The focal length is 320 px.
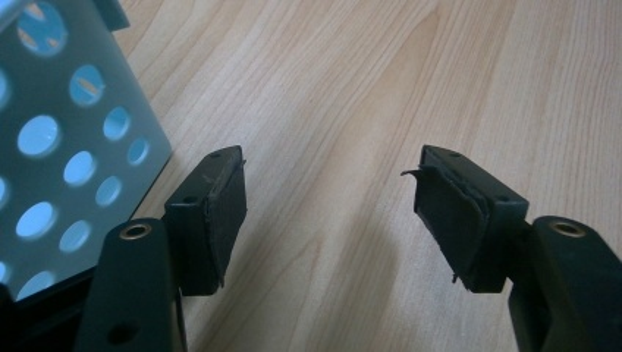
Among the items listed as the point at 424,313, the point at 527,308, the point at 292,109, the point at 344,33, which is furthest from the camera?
the point at 344,33

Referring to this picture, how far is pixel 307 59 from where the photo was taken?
15.2 cm

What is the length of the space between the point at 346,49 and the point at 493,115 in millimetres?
76

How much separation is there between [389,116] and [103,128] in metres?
0.11

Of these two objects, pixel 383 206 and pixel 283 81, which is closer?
pixel 383 206

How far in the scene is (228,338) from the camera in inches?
3.92

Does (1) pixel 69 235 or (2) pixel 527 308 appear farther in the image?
(1) pixel 69 235

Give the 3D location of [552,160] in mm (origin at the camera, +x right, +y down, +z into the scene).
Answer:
(104, -7, 137)

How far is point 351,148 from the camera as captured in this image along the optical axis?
0.13 m

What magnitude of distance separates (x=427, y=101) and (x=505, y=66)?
51 mm

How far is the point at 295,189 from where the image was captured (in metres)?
0.12

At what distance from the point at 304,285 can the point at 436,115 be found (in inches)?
3.70

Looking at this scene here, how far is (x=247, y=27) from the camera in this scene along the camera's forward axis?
0.16 metres

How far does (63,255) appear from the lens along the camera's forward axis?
0.09m

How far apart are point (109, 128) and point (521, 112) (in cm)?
16.5

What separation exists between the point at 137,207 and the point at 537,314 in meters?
0.12

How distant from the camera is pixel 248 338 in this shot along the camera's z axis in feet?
0.33

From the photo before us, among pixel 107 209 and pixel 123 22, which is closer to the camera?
pixel 123 22

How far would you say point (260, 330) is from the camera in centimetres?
10.1

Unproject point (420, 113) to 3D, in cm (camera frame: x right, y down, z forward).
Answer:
(4.9, -2.8, 14.3)

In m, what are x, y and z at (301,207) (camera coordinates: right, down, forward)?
(-0.004, 0.012, 0.120)

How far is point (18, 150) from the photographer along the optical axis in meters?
0.06

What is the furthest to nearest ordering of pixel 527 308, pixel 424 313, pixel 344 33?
pixel 344 33
pixel 424 313
pixel 527 308
